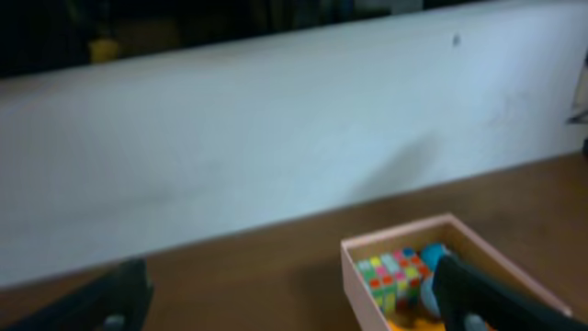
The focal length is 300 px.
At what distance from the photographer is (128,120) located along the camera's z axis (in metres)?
0.536

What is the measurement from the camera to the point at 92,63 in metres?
0.519

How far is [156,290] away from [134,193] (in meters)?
0.189

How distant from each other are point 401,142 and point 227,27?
43.3 cm

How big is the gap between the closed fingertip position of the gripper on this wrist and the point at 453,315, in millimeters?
49

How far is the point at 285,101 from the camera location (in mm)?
580

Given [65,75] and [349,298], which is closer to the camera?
[349,298]

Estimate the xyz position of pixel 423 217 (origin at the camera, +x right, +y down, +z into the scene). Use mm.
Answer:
(271, 108, 625)

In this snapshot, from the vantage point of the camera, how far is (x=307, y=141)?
2.033 feet

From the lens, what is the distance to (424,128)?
2.178 ft

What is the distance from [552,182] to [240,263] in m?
0.717

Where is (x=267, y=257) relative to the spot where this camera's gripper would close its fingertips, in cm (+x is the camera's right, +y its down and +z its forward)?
(-5.1, 14.4, 48.5)

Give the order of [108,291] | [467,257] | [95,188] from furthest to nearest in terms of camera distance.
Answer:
[95,188]
[467,257]
[108,291]

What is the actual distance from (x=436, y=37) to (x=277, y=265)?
54.4 centimetres

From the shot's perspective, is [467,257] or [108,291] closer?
[108,291]

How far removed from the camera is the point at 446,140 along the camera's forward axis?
688mm

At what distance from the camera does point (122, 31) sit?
1.675ft

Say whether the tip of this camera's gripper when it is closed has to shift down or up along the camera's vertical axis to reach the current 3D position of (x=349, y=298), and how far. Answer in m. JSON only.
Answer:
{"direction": "down", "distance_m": 0.170}

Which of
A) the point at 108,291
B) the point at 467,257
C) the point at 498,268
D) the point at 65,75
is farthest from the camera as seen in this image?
the point at 65,75

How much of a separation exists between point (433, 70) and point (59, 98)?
703 millimetres

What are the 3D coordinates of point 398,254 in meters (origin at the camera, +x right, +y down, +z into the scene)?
(0.163, 0.138, 0.467)

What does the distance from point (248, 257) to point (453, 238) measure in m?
0.367

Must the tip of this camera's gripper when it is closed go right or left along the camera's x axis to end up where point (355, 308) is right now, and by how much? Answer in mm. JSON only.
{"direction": "right", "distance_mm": 91}

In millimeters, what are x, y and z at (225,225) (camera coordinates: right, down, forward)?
(-151, 131, 656)

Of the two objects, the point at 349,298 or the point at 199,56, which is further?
the point at 199,56

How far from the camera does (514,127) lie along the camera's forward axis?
28.05 inches

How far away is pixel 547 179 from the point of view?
687 mm
